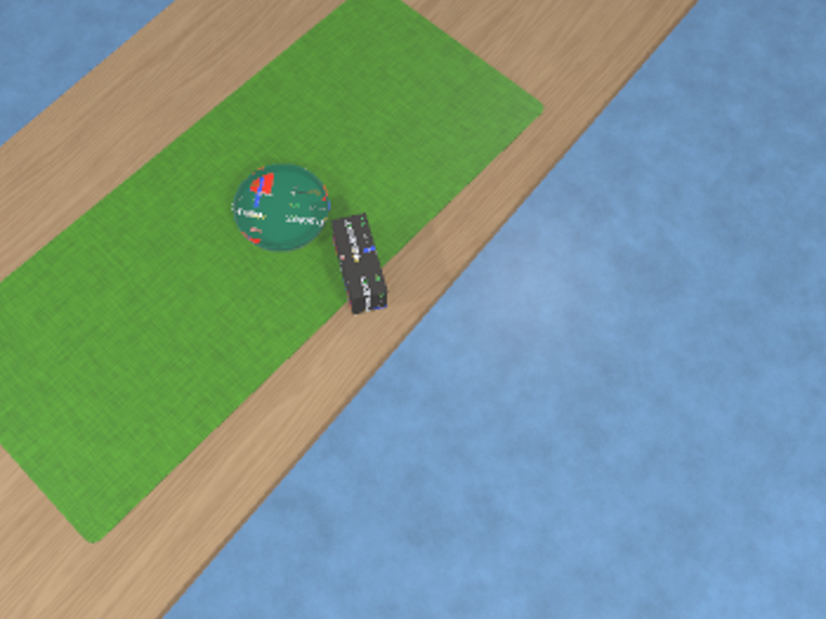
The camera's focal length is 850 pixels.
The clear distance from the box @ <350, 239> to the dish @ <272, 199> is 14 millimeters.
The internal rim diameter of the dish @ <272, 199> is 104 millimeters.
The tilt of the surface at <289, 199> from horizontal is 0 degrees.
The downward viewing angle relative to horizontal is 68 degrees.
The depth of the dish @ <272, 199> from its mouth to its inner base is 13 millimeters.
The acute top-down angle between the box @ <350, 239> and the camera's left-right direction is 75 degrees.
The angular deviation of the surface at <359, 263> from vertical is 89 degrees.
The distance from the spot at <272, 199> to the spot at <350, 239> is 122 millimeters.
